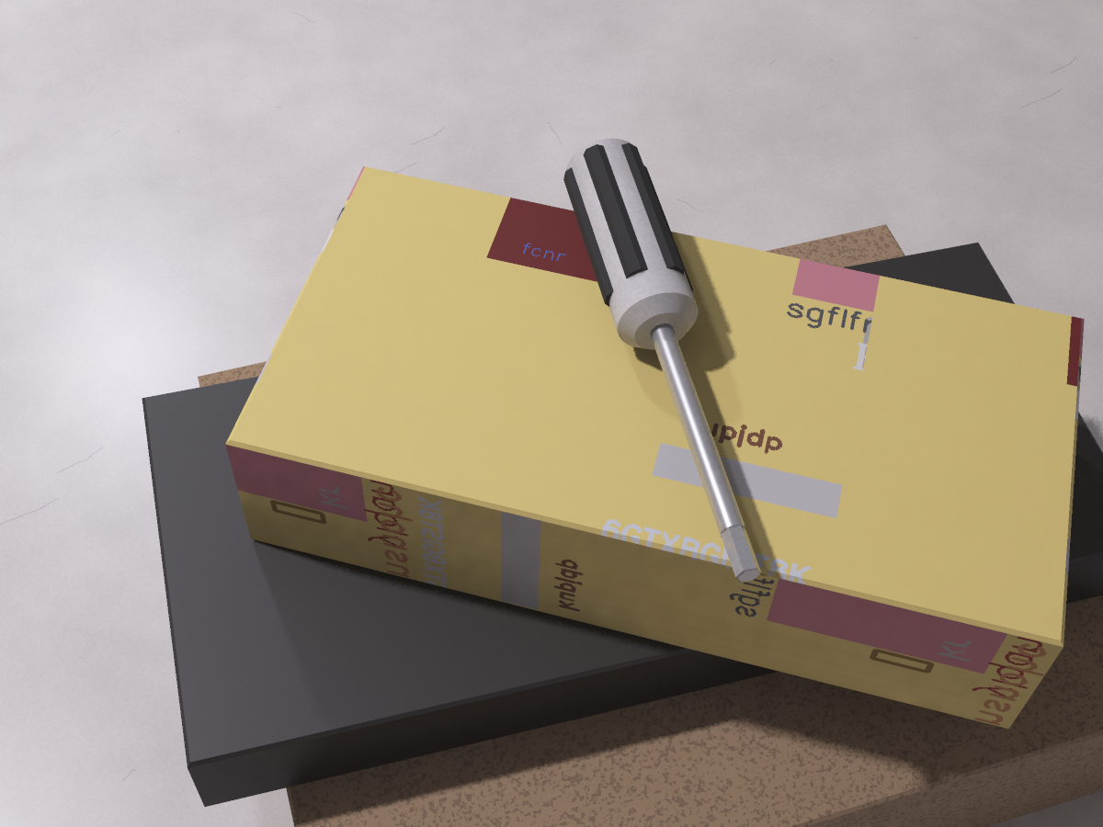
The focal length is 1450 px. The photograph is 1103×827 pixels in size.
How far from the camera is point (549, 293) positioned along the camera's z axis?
0.327 metres

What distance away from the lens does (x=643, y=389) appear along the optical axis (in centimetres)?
31.1

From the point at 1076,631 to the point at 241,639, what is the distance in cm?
19.7

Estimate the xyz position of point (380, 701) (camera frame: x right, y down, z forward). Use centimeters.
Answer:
(-3.6, 6.1, 30.9)

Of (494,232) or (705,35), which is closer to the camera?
(494,232)

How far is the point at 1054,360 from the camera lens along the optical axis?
0.319m

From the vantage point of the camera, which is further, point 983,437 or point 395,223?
point 395,223

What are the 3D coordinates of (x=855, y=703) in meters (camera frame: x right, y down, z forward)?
(0.071, 0.067, 0.337)

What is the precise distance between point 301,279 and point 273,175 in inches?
1.95

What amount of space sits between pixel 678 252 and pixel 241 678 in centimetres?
13.3

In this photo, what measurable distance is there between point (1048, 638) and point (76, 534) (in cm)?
26.7

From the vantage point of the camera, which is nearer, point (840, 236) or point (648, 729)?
point (648, 729)

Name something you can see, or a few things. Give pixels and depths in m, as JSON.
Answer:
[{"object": "screwdriver", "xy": [651, 303], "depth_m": 0.303}]

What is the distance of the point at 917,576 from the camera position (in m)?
0.285

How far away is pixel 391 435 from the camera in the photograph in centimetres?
30.2

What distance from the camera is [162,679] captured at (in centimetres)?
38.7

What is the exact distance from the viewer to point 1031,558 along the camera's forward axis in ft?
0.947

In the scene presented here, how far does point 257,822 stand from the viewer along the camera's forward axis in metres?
0.364
